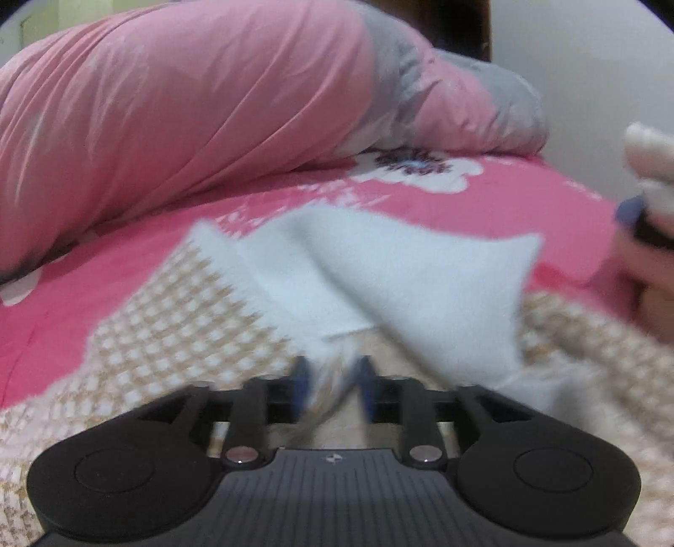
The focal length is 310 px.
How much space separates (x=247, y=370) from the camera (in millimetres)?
165

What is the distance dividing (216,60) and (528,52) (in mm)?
1523

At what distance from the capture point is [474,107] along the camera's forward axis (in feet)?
1.531

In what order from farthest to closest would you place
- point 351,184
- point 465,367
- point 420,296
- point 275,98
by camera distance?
point 351,184 > point 275,98 > point 420,296 > point 465,367

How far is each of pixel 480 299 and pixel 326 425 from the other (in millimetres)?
102

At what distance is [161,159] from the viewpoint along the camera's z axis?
0.976 ft

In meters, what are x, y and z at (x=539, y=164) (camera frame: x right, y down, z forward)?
(0.405, -0.244, 0.498)

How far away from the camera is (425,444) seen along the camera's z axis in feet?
0.212

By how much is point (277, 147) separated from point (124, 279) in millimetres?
237

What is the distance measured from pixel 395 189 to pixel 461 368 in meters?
0.296

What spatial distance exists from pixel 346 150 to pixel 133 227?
318 mm

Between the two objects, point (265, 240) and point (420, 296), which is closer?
point (420, 296)

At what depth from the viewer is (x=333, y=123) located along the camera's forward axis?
1.228 feet

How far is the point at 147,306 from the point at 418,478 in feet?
0.712

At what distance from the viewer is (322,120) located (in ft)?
1.187

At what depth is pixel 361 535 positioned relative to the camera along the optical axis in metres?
0.038

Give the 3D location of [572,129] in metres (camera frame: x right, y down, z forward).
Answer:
(0.992, -0.663, 0.918)

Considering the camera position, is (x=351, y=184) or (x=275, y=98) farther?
(x=351, y=184)

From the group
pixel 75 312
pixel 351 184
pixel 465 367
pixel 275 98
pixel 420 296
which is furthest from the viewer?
pixel 351 184

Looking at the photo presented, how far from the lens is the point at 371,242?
8.22 inches

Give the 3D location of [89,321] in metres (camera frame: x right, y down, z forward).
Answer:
(-0.233, 0.033, 0.230)

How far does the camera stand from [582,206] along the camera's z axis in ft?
1.166

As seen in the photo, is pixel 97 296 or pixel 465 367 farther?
pixel 97 296
